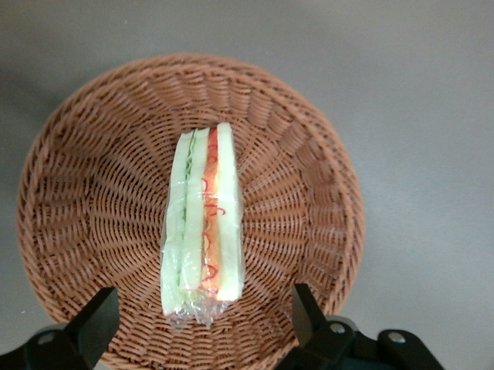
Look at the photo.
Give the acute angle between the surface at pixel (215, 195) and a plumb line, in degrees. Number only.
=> 54
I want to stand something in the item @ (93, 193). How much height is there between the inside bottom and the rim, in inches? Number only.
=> 1.8
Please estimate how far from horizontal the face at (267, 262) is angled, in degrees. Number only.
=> 5
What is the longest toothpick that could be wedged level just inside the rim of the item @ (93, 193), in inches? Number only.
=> 10.3
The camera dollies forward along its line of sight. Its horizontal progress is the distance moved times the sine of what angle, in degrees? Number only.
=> 8
